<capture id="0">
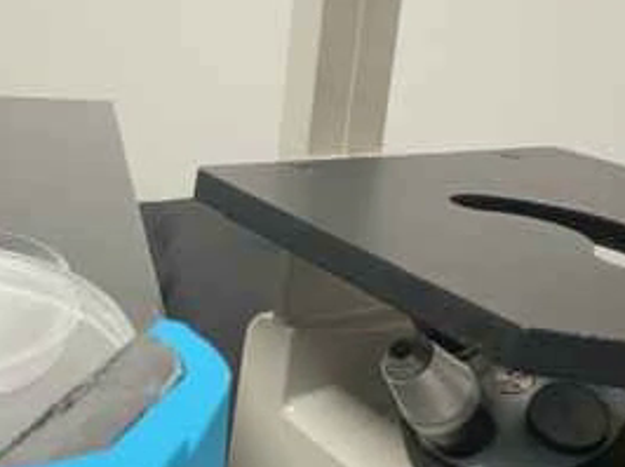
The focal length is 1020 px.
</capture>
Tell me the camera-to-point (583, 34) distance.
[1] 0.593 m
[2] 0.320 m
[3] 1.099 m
[3] 1.099 m
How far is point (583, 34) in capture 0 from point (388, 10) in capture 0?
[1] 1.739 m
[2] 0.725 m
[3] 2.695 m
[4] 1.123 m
[2] 0.725 m
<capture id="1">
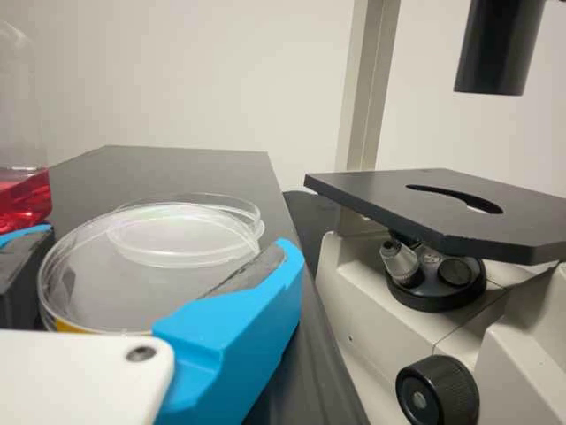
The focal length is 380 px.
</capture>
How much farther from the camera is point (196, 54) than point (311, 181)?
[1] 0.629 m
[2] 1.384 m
[1] 0.629 m
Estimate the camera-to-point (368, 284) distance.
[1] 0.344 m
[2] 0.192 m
[1] 0.344 m
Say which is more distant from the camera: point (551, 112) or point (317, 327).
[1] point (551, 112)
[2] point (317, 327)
[1] point (551, 112)
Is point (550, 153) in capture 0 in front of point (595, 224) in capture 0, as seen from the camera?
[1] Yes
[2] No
[2] No
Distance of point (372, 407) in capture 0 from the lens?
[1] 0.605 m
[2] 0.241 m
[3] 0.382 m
[3] 0.382 m
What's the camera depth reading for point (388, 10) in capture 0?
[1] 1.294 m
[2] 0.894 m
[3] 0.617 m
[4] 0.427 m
[4] 0.427 m
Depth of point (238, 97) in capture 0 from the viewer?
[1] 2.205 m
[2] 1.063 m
[2] 1.063 m
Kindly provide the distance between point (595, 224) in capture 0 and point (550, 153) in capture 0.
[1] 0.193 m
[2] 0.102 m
[2] 0.102 m
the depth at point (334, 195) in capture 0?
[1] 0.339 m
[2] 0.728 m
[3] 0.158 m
[1] 0.339 m
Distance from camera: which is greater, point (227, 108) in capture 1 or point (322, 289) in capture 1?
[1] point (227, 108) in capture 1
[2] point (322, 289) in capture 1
[1] point (227, 108) in capture 1
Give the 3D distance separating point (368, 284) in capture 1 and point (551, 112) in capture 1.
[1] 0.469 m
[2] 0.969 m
[2] 0.969 m
